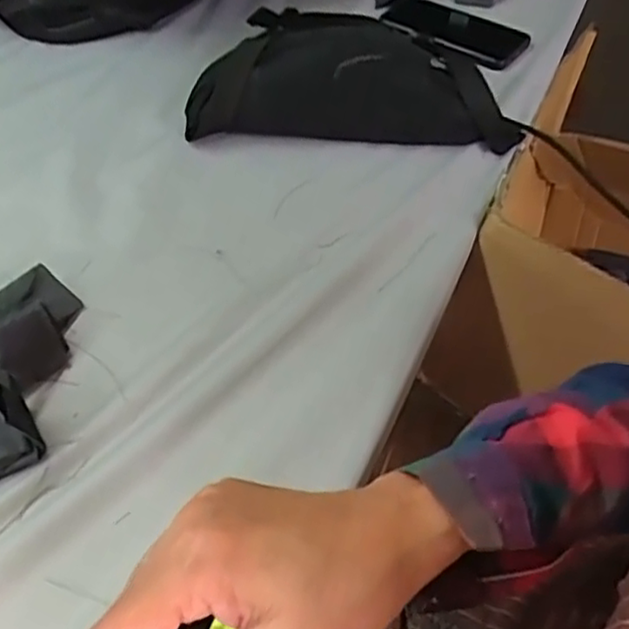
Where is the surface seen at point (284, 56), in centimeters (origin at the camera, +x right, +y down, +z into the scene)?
(-2.9, -24.4, 64.1)

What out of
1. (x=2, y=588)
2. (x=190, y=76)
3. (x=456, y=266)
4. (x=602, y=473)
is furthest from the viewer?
(x=190, y=76)

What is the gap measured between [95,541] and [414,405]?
0.445 m

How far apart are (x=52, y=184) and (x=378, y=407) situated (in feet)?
1.198

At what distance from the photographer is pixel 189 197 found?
23.44 inches

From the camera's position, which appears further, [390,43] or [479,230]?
[390,43]

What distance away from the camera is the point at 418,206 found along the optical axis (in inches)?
23.61

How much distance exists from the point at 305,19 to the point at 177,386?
401 millimetres

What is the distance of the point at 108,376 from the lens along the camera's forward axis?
0.480 meters

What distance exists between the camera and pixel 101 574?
0.395m

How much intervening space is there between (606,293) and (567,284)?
30 mm

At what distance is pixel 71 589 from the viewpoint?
0.388 meters

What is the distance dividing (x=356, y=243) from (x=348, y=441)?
16.9cm

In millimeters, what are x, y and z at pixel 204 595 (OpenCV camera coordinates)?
(-35, 90, 217)

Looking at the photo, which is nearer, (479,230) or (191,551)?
(191,551)

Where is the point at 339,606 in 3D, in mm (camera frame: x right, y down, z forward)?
(8, 96, 224)

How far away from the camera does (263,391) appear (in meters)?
0.484

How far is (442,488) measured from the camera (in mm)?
258

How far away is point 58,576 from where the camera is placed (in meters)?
0.390

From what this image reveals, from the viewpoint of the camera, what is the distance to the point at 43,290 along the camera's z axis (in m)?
0.500

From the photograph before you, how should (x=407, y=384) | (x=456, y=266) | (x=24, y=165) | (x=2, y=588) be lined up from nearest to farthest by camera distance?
(x=2, y=588)
(x=407, y=384)
(x=456, y=266)
(x=24, y=165)

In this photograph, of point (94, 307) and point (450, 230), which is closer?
point (94, 307)

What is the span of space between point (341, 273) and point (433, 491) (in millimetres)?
299
